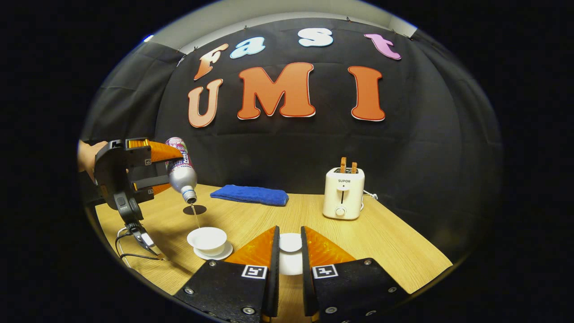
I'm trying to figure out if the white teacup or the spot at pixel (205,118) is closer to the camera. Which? The white teacup.
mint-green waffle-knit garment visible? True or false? False.
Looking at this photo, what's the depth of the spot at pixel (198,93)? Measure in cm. 61.6 cm.
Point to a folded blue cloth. (250,195)
